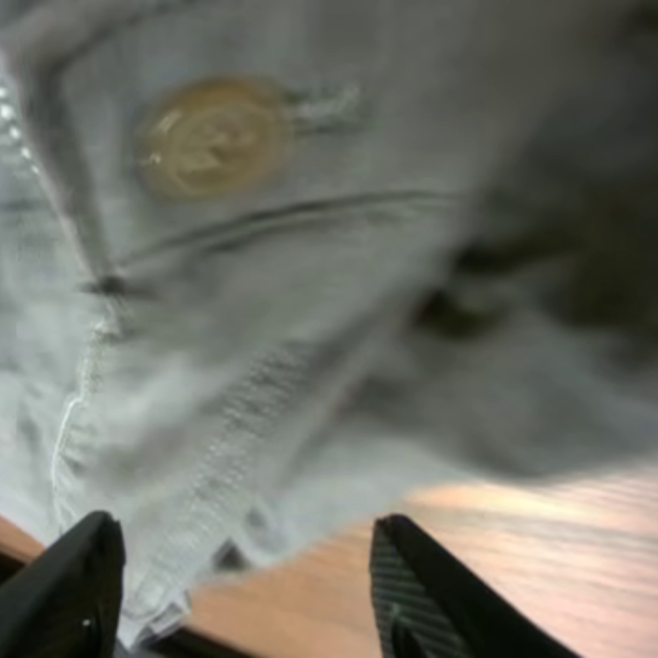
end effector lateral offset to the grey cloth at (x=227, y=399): 0.5 centimetres to the left.
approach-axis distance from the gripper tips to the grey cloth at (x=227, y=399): 6.9 centimetres.
